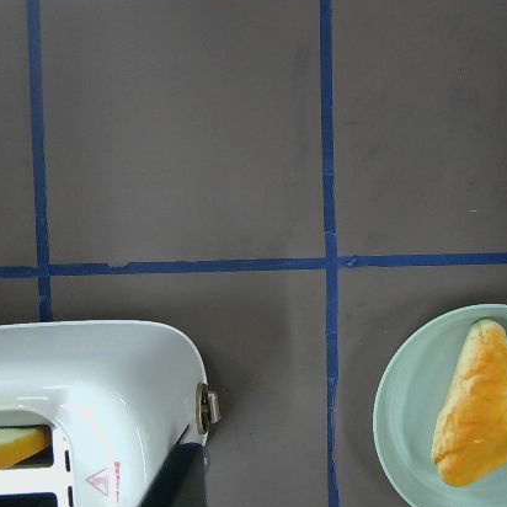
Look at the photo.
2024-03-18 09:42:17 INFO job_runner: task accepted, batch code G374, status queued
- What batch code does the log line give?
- The batch code is G374.
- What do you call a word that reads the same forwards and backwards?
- A palindrome
- sideways move needed to align with the point located at x=208, y=404?
- Approximately 0.111 m to the left.
- How much further along its pointing direction must the tool tip go to reach the level of the point located at x=208, y=404?
- Approximately 0.288 m.
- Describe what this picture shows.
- A white toaster-like appliance with something yellow in its slot and a pale green plate holding a golden pastry sit on a grey surface marked with blue tape lines.
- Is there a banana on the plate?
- No, there is no banana on the plate.
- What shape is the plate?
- The plate is round.
